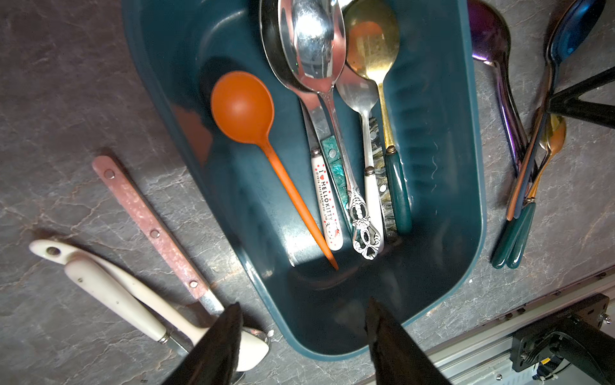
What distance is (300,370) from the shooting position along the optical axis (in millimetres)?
233

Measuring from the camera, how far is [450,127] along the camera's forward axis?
0.492 ft

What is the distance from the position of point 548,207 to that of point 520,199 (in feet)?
0.31

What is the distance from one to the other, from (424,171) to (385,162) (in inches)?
1.36

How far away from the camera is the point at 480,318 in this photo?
298 millimetres

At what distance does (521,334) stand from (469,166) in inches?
13.67

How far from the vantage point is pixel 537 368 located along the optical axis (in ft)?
1.20

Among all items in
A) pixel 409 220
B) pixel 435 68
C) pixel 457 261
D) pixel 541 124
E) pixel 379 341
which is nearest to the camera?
pixel 379 341

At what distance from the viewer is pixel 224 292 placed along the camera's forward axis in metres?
0.19

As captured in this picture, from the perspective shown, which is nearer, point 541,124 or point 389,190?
point 389,190

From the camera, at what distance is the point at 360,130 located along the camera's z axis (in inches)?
7.23

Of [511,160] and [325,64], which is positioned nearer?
[325,64]

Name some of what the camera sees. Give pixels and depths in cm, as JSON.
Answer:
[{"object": "storage box", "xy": [442, 133], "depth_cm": 15.8}]

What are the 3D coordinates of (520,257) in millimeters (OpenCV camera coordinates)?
(264, 76, 265)

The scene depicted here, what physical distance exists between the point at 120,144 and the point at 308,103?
0.433 ft

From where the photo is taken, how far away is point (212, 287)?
18.5cm

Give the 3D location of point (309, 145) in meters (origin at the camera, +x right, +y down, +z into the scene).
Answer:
(0.003, -0.035, 0.176)

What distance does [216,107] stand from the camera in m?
0.14
